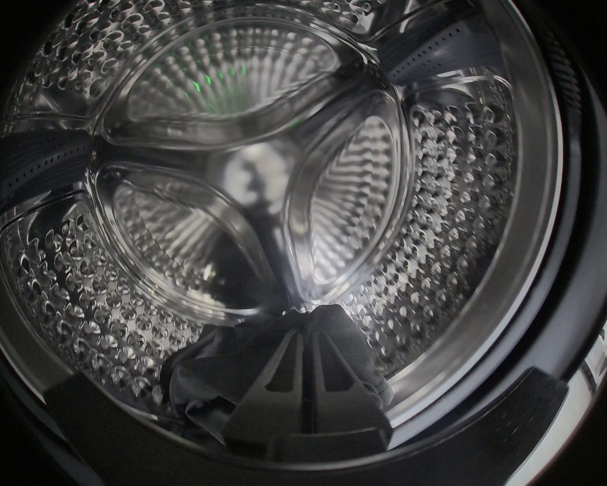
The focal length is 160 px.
What is the true 3D distance from pixel <340, 272> to pixel <385, 107>? Report lengths in centimeters.
=> 27.9
Of pixel <371, 105> and pixel <326, 272>, which has the smaller depth?
=> pixel <371, 105>
distance from camera to pixel <352, 96>? Report lengths in centimeters.
=> 17.0
Tell me how far into the scene pixel <317, 269> sits, measured from the camera. Report lengths in centimeters.
=> 27.8
